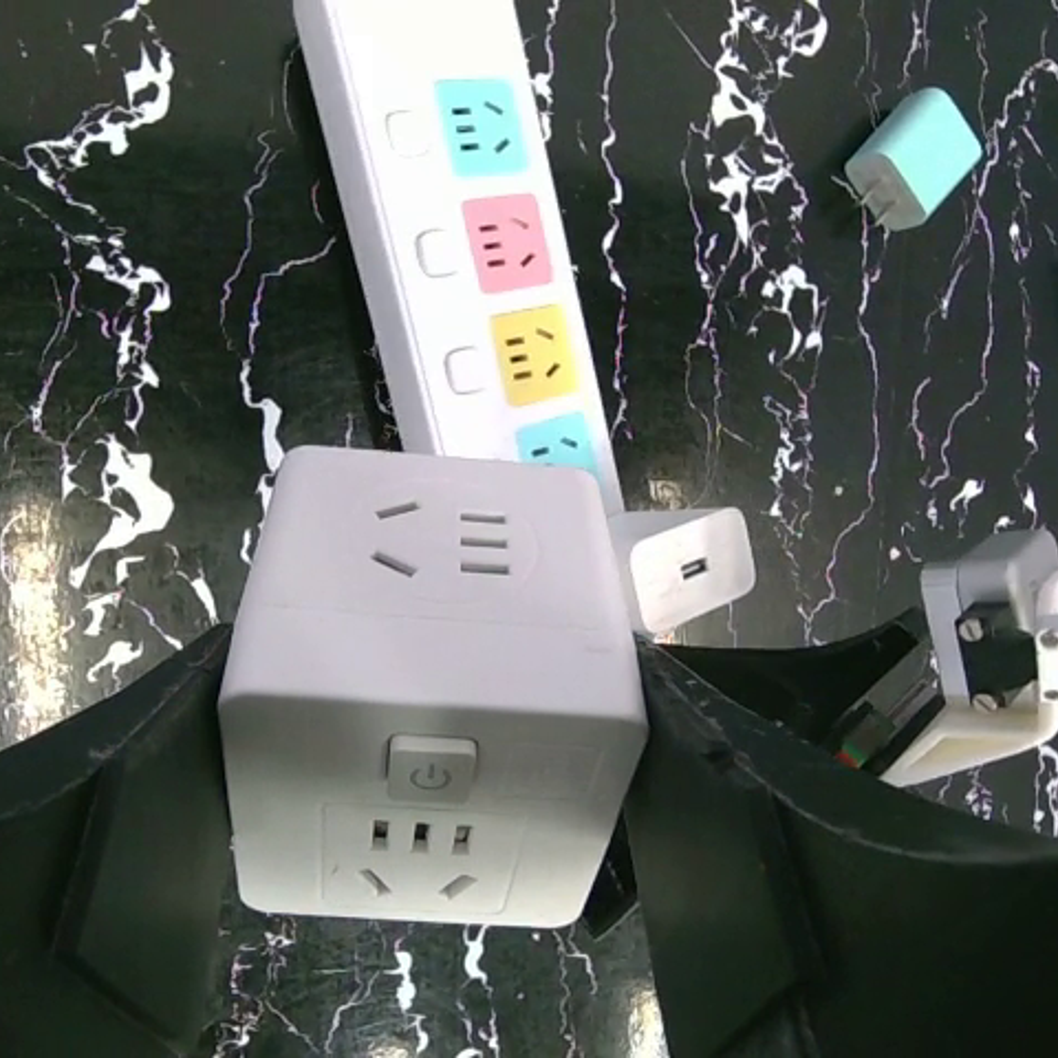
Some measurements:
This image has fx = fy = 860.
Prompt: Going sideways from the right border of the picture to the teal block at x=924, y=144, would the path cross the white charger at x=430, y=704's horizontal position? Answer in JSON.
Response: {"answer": "no"}

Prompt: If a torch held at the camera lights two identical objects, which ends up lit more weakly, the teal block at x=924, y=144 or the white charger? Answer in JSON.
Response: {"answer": "the teal block"}

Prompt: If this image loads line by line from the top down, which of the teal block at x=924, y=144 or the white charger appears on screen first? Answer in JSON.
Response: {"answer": "the teal block"}

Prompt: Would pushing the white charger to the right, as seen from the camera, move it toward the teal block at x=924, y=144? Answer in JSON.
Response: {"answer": "yes"}

